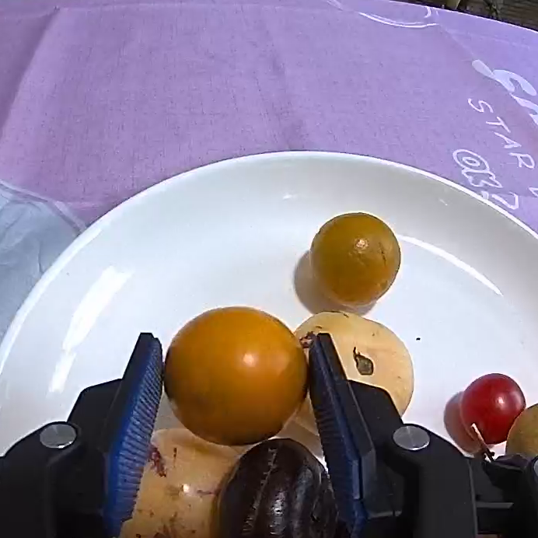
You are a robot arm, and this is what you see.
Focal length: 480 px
Input: For a two-finger grasp, how wide is the orange fruit near (235, 367)? (Unit: centimetres) Tell me briefly.
Output: Around 3.3 centimeters across.
Input: Do you think the white plate or the dark purple fruit near (274, 511) is closer to the camera? Answer in a sentence.
Output: That's the dark purple fruit.
Input: What's the distance from my viewpoint to the small red tomato near (490, 402)? (Unit: centimetres) Tell me briefly.
Output: Close to 14.6 centimeters.
